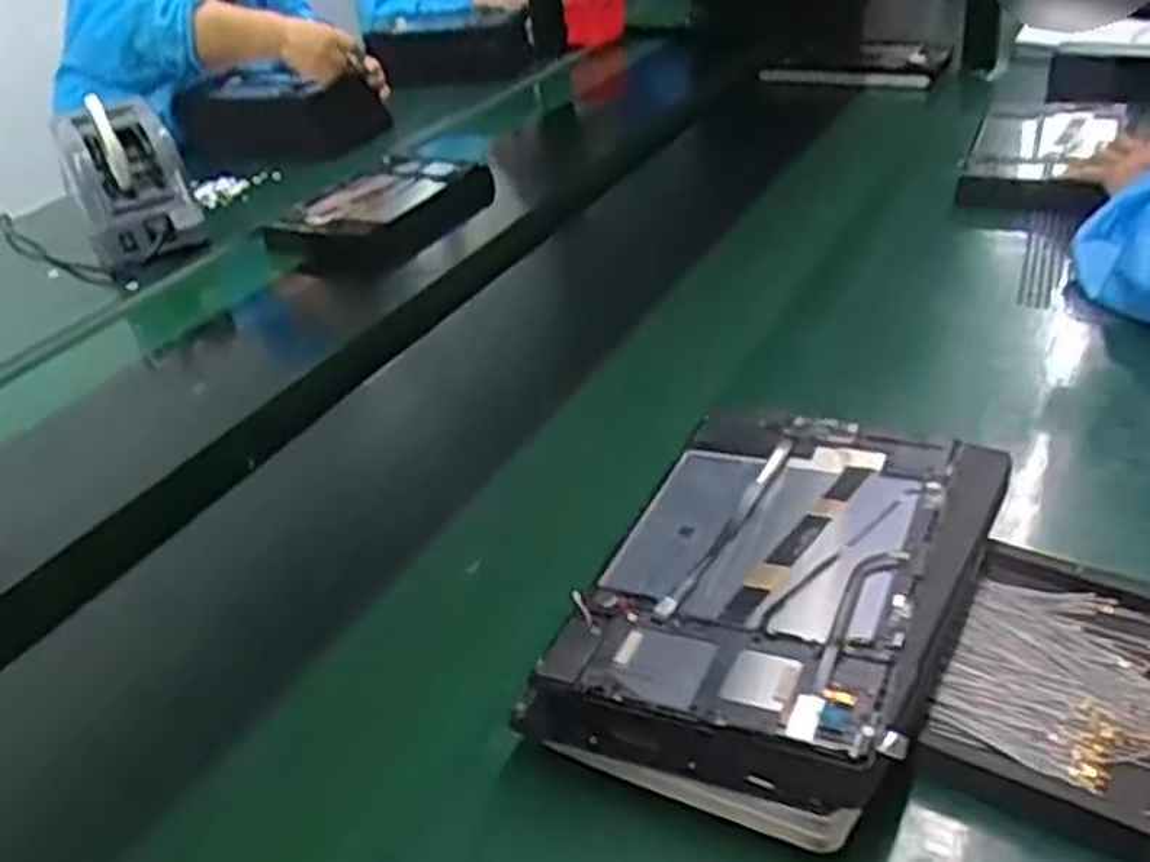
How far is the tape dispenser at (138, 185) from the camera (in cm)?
116.4
